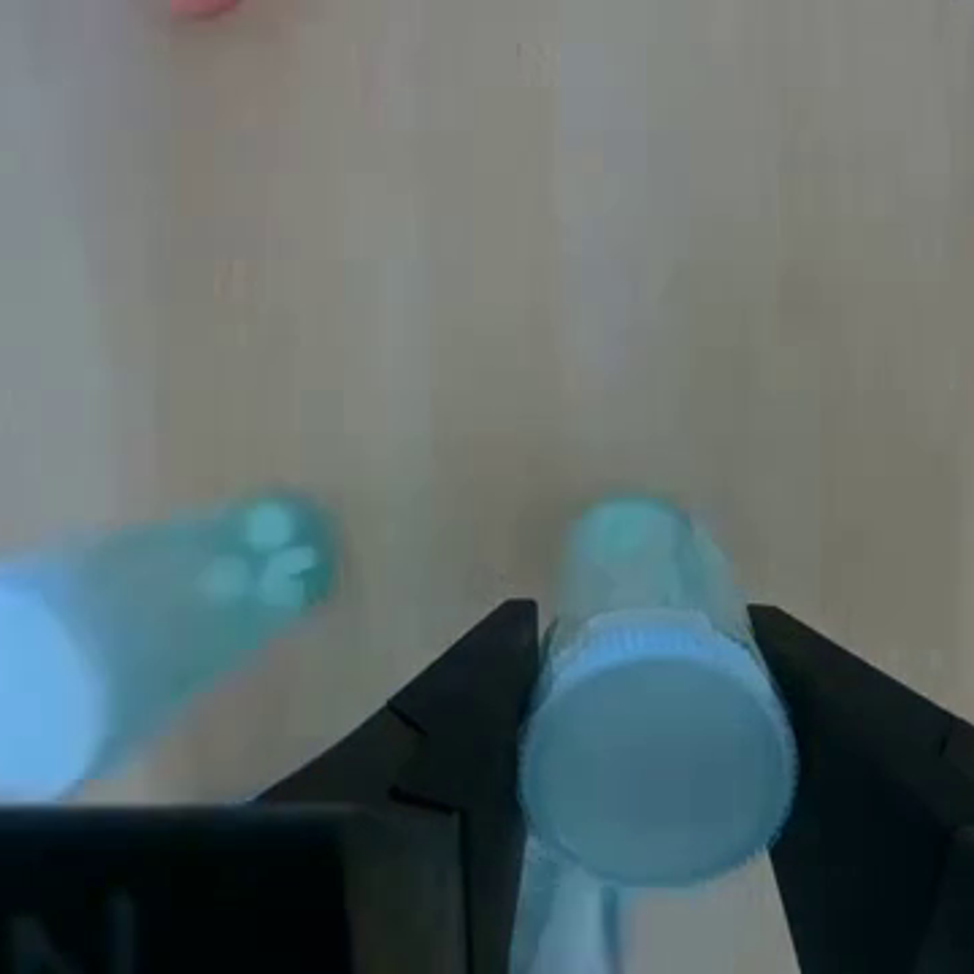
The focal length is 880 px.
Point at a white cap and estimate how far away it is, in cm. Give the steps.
Position in the image: (642, 691)
Opposite edges: (657, 623), (657, 886)
Apparent size = 886 − 623 = 263 px
Physical size ≈ 2.4 cm
Distance = focal length × physical size ÷ apparent size = 880 × 2.4 ÷ 263 = 8.0 cm
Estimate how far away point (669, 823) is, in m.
0.08
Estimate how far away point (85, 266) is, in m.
0.15
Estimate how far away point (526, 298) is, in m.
0.14
